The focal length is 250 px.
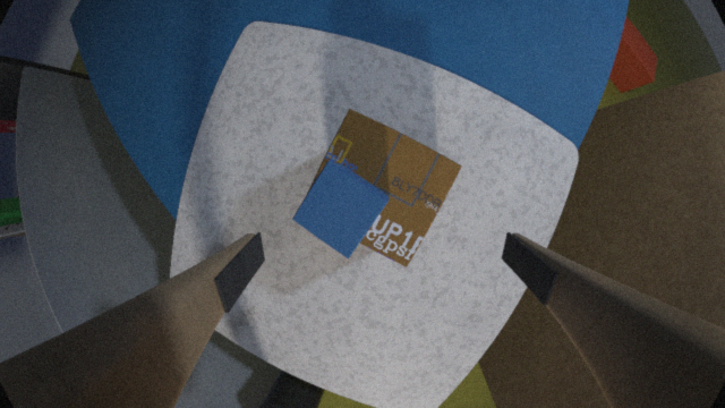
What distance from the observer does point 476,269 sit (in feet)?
0.790

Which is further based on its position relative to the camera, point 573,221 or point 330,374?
point 573,221

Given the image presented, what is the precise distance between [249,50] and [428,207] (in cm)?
27.9

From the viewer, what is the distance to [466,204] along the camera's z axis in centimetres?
23.6

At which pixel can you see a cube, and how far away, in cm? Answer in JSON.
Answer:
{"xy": [340, 207], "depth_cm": 12.2}

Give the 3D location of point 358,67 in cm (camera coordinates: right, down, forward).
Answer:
(-0.4, -14.2, 23.5)

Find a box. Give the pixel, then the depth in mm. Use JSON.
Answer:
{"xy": [398, 177], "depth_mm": 152}

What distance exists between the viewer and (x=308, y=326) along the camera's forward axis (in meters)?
0.271

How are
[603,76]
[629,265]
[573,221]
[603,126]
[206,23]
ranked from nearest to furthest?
[603,76]
[206,23]
[629,265]
[573,221]
[603,126]

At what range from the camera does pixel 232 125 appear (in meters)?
0.258

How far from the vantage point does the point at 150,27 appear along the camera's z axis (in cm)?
26.8

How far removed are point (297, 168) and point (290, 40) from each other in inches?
6.06

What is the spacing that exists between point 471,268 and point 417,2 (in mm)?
305

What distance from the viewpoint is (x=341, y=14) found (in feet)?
0.764

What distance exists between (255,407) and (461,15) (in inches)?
29.04

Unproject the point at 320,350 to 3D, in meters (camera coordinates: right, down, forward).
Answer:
(-0.053, 0.183, 0.273)

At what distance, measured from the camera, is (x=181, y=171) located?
27.7 centimetres

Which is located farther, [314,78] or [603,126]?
[603,126]

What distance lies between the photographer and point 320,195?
0.401 ft
